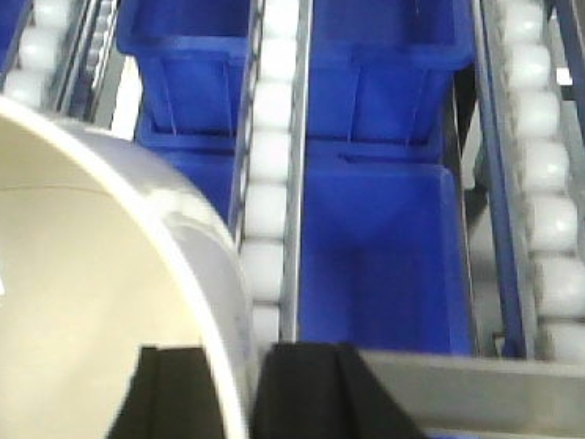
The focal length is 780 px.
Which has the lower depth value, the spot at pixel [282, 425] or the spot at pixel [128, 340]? Comparing the spot at pixel [282, 425] with the spot at pixel [128, 340], the nearer to the camera is the spot at pixel [282, 425].
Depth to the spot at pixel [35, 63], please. From the viewpoint of this photo, the spot at pixel [35, 63] is 470mm away.
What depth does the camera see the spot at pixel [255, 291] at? The picture puts the spot at pixel [255, 291] at a depth of 403mm.
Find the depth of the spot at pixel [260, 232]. The camera's distance to the spot at pixel [260, 232] comes out to 407mm.
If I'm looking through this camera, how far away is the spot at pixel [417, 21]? The camera's distance to the spot at pixel [417, 21] comes out to 944mm.
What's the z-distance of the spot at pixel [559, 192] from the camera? From the viewpoint of this photo, the spot at pixel [559, 192] is 423mm away.
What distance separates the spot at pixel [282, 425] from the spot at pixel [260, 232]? The distance from the spot at pixel [282, 425] to the spot at pixel [260, 232] is 315mm.
